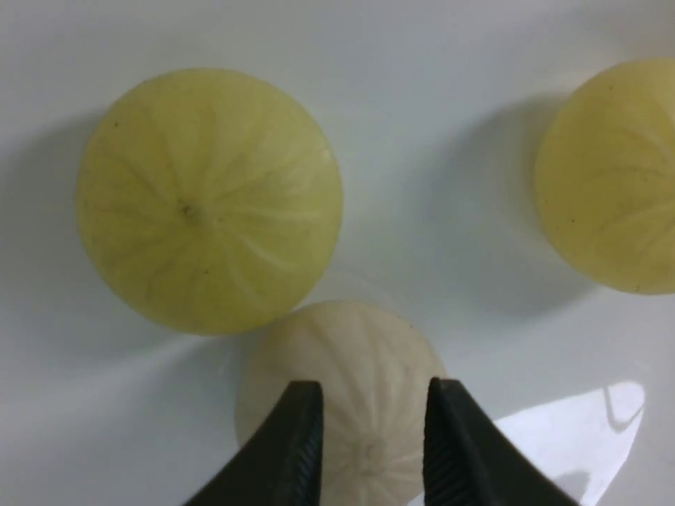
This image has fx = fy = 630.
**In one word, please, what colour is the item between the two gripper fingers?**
Beige

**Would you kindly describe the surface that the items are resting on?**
A smooth, pale grey-white surface

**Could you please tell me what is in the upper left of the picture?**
A round yellow bun-like object

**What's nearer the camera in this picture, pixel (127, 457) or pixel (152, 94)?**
Pixel (152, 94).

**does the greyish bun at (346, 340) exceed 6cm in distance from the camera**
Yep.

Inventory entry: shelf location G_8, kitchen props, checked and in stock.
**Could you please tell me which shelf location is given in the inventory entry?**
The shelf location given is G_8.

